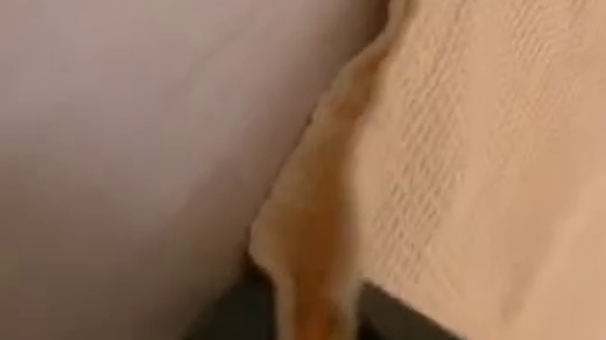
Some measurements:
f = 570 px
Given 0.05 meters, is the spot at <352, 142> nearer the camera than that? no
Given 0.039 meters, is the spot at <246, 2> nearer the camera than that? no
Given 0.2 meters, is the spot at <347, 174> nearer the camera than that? yes
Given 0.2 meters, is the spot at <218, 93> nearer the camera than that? yes
